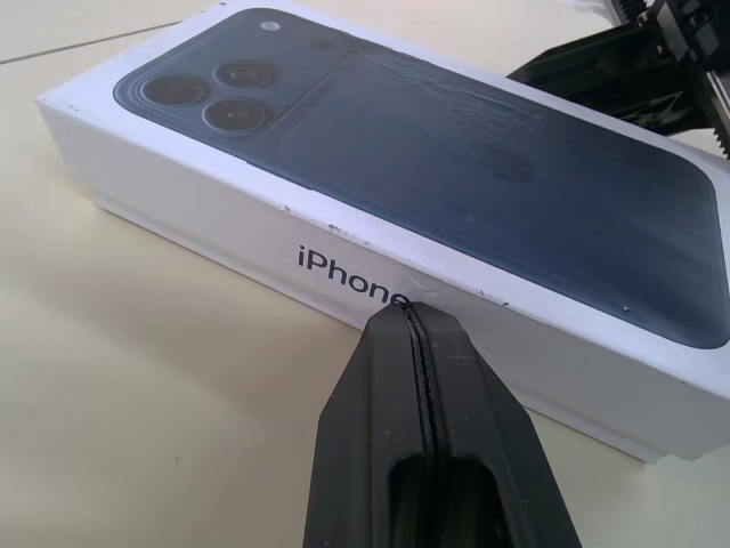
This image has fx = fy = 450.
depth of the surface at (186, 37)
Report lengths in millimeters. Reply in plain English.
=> Somewhere near 132 mm.
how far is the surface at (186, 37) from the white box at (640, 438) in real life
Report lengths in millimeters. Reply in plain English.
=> Somewhere around 162 mm.
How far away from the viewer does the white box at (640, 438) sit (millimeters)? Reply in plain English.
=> The white box at (640, 438) sits about 102 mm away.
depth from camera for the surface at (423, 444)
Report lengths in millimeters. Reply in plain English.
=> 58 mm.
